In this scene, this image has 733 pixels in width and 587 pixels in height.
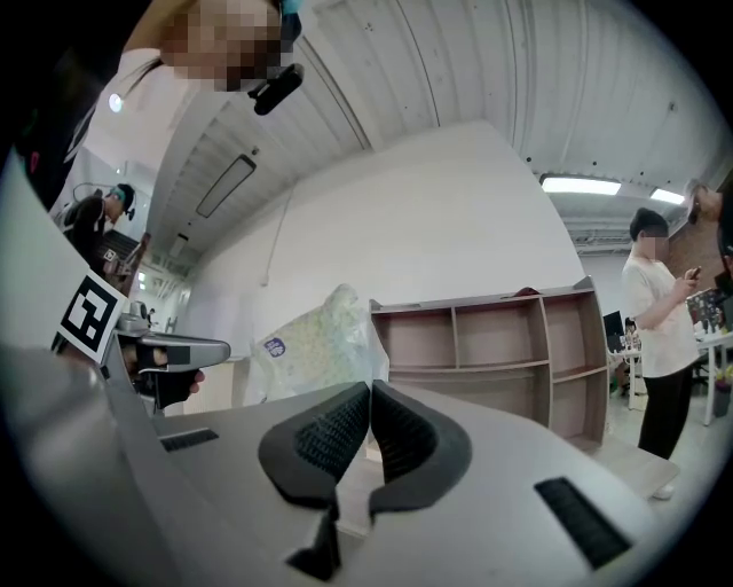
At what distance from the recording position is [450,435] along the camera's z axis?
0.160 ft

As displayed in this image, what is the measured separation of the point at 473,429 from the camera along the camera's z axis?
0.164 ft

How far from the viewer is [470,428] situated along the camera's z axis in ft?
0.17
